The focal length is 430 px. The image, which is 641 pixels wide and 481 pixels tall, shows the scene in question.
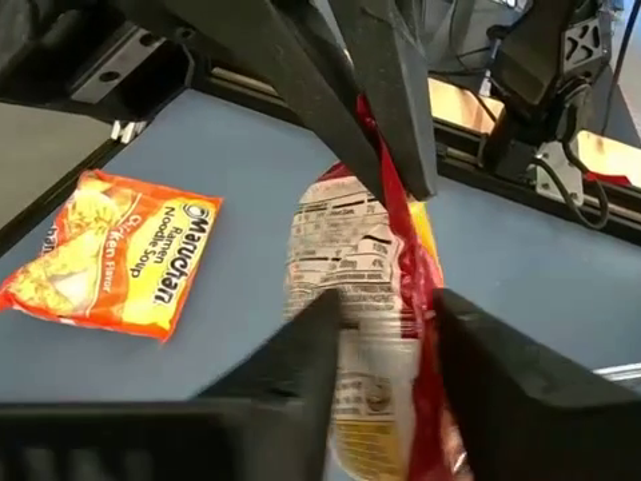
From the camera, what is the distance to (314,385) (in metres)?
0.069

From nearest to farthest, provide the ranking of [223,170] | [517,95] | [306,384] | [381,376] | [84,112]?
[306,384], [381,376], [84,112], [517,95], [223,170]

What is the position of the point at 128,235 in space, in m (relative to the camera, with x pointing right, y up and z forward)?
(-0.139, 0.003, 0.328)

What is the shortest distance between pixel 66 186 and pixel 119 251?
0.120m

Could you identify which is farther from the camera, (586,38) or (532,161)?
(532,161)

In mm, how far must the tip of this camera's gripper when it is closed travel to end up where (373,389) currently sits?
22

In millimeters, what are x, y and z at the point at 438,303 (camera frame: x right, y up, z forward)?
(27, -14, 97)

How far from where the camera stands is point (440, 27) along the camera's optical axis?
7.516 feet

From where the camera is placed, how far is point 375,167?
3.79 inches

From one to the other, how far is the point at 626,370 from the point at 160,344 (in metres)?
0.293

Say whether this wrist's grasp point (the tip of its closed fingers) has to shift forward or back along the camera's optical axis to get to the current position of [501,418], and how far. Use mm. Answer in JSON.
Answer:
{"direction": "back", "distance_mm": 40}

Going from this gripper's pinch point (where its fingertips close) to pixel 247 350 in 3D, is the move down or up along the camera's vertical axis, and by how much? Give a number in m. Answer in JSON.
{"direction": "down", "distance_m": 0.061}

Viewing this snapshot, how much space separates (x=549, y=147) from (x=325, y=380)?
1.444ft

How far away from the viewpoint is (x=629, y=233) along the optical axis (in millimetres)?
421

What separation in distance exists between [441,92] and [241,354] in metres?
0.431

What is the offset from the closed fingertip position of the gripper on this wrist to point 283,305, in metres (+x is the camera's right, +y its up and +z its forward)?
(-0.047, -0.032, 0.234)

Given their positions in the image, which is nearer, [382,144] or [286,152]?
[382,144]

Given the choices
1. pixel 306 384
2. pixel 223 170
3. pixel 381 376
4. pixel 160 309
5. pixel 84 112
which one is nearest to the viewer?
pixel 306 384

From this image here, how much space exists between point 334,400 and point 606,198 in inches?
17.55

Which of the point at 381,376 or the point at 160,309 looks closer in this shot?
the point at 381,376

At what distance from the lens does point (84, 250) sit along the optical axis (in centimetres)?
31.5

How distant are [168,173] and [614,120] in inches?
98.97

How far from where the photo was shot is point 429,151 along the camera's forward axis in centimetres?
9.6

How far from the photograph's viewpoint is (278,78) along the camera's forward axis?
0.098 meters

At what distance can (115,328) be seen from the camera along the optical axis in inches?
11.81

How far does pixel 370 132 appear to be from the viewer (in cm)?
9.6

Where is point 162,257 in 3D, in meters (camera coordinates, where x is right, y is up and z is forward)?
(-0.113, -0.012, 0.322)
